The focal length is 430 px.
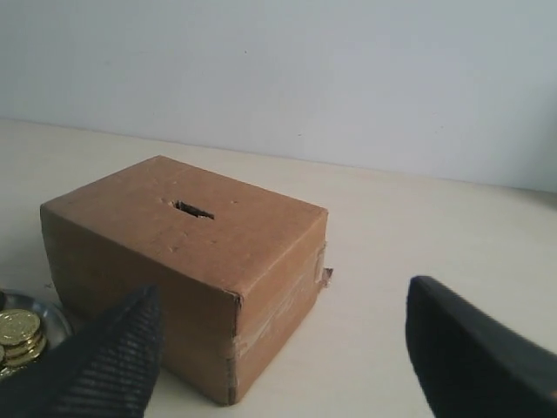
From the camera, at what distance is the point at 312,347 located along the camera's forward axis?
0.364 metres

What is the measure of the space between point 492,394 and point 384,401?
10.96 inches

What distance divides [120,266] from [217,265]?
7.9 centimetres

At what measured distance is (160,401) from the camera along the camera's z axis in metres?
0.317

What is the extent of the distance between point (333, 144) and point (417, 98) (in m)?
0.140

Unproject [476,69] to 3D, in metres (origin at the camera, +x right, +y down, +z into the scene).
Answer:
(0.270, -0.167, 0.587)

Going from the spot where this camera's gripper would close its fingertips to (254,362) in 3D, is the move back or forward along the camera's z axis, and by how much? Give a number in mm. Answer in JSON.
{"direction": "forward", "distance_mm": 197}

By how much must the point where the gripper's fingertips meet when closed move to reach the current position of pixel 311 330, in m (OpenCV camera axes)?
(0.029, 0.089, 0.262)

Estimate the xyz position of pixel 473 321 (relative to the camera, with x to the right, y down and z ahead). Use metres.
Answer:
(0.041, 0.027, 0.090)

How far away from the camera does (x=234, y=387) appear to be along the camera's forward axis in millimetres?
304

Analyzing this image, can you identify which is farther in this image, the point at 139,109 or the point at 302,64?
the point at 139,109

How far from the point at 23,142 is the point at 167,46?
0.286 metres

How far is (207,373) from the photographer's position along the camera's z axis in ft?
1.010

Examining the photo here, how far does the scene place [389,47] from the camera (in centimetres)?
59.8

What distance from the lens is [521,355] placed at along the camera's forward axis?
0.252 ft

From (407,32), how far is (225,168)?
324 millimetres

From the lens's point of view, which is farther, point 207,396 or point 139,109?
point 139,109

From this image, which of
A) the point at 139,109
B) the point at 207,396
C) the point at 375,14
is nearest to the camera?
the point at 207,396

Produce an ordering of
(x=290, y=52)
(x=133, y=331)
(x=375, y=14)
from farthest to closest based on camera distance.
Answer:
(x=290, y=52)
(x=375, y=14)
(x=133, y=331)

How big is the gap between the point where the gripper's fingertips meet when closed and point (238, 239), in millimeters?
197

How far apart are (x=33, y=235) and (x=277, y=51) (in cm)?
40.2

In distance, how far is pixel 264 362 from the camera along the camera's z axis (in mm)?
334

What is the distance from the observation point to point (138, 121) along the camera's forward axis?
0.741m

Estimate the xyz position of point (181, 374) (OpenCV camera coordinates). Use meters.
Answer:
(-0.073, 0.139, 0.329)

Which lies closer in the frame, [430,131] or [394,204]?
[394,204]

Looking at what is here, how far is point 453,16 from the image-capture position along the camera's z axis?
0.564 metres

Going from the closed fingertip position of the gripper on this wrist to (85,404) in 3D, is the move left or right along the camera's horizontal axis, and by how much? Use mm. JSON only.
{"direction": "left", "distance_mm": 35}
